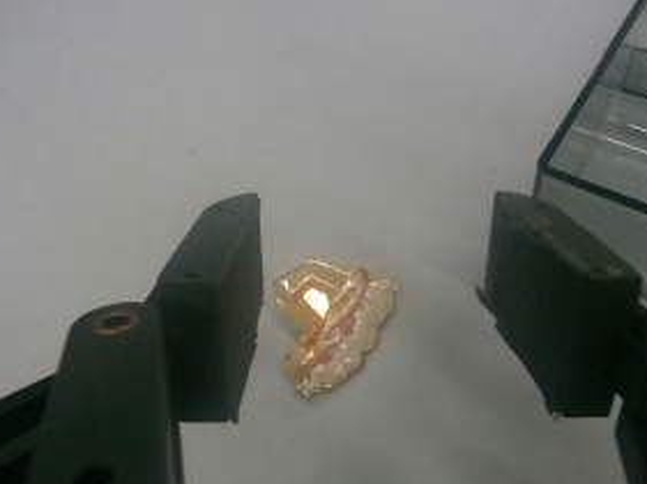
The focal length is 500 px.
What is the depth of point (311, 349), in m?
0.13
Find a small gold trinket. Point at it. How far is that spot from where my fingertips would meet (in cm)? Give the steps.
Where the fingertips would meet: pixel (379, 264), depth: about 11.2 cm
Small gold trinket: pixel (335, 300), depth: about 13.4 cm
Forward = object depth - fingertip depth = 13.4 - 11.2 = 2.2 cm
Right of the fingertips: about -1.0 cm
Down from the fingertips: about 1.1 cm
Distance = sqrt(forward^2 + right^2 + down^2) = sqrt(2.2^2 + (-1.0)^2 + 1.1^2) = 2.7 cm
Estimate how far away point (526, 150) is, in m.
0.15
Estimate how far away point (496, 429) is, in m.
0.12
